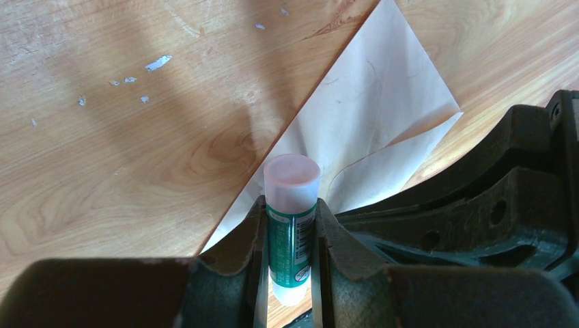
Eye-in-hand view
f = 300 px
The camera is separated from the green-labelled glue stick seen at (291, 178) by 100 mm.
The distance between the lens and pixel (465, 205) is 102 mm.
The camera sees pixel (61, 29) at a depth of 82 mm.
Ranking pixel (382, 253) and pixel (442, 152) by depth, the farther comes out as pixel (442, 152).
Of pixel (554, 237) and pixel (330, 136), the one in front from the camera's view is pixel (554, 237).
